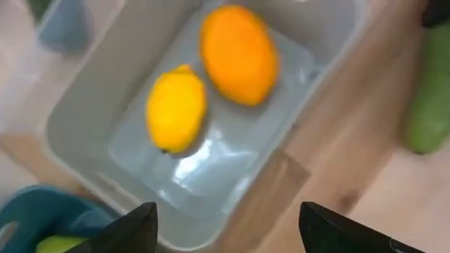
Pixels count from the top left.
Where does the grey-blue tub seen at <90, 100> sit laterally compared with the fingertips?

Approximately 0.095 m to the left.

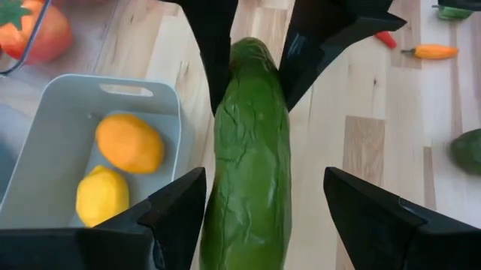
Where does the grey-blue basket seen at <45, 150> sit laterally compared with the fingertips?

Approximately 0.207 m to the left.

